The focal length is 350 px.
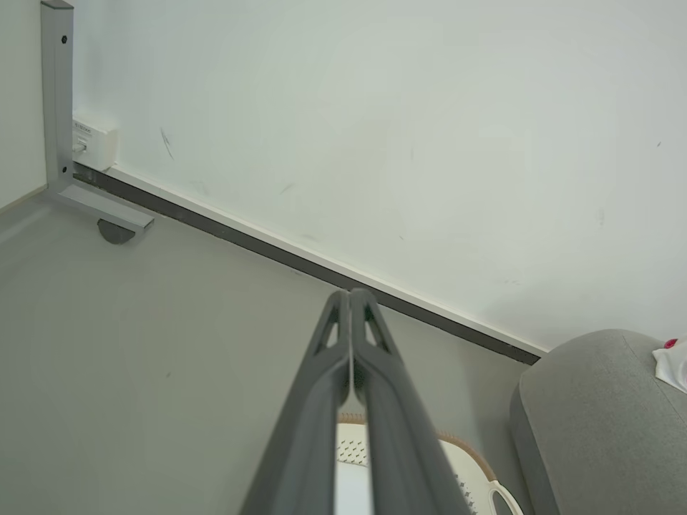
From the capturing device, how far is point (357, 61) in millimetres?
623

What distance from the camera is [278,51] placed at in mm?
626

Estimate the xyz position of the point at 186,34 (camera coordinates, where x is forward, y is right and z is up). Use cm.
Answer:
(62.3, -27.9, 39.7)

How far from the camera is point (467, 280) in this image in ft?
2.782

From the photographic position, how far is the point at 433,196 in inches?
29.26

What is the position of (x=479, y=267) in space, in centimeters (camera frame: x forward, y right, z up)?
(82.7, 32.3, -2.4)

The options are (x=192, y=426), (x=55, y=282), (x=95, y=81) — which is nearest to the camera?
(x=192, y=426)

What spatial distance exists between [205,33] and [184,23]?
0.127 ft

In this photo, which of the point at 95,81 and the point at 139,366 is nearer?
the point at 139,366

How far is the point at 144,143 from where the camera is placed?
735 mm

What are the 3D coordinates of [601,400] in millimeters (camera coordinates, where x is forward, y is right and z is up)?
(534, 414, -230)

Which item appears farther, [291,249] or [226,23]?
[291,249]

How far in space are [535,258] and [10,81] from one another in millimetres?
1001

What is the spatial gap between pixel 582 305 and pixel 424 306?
39.2 centimetres

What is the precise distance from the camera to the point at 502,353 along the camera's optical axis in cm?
95.8

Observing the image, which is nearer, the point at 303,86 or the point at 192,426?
the point at 192,426

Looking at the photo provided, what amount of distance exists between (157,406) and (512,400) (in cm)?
67.3

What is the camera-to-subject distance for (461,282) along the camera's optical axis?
2.803 feet

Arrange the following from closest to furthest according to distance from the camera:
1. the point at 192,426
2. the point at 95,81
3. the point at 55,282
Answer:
1. the point at 192,426
2. the point at 55,282
3. the point at 95,81

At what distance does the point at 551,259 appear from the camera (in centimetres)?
79.5

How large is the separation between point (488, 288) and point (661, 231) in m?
0.377

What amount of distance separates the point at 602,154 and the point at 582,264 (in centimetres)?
25.7

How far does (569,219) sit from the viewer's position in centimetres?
74.1
